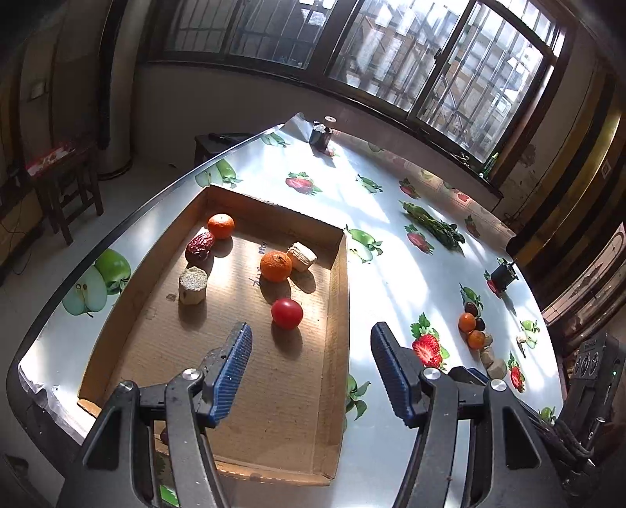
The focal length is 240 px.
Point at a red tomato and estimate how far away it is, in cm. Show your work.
Location: (286, 313)
Opposite edges: (271, 306), (301, 321)
Size in the image = sqrt((301 - 271)^2 + (321 - 306)^2) = 34 px
Real size ≈ 3.2 cm
Distance from the camera = focal length * real size / size in the image = 240 * 3.2 / 34 = 22.6 cm
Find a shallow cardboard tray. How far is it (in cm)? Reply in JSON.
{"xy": [337, 321], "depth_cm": 24.6}
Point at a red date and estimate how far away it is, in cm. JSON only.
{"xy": [200, 246], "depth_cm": 23.6}
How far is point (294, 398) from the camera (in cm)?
19.3
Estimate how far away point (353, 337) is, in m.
0.263
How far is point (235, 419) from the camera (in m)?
0.162
